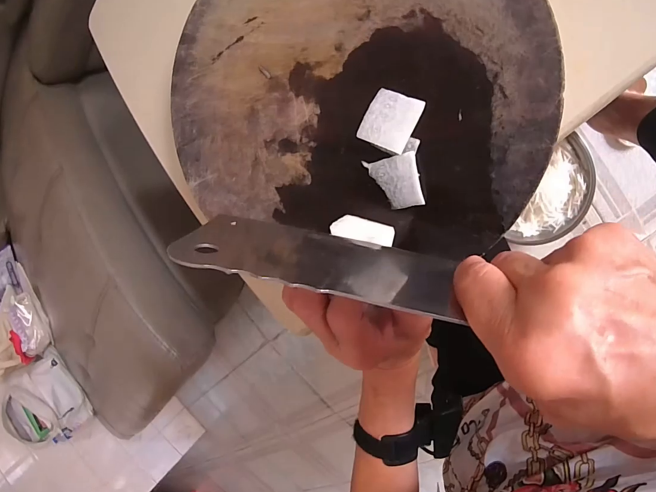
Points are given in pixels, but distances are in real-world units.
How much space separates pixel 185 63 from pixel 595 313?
0.338 meters

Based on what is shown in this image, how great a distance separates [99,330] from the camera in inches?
30.25

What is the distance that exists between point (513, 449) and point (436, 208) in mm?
234

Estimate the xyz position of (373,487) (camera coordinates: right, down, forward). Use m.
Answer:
(0.032, 0.233, 0.300)

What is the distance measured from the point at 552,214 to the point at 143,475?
2226 mm

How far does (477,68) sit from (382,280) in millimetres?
146

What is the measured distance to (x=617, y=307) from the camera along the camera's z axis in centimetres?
8.8

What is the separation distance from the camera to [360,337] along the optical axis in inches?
8.19

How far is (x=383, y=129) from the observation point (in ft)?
0.698

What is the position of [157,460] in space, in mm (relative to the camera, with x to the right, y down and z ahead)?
(-950, 1067, 1536)

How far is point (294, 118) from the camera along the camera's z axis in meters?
0.247

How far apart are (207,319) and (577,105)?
2.541 ft

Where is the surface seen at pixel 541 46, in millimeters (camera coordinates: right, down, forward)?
(112, -114, 158)

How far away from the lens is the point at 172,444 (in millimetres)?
1519

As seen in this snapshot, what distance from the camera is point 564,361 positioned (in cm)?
8.8

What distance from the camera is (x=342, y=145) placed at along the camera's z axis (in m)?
0.236

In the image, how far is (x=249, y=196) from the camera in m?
0.287
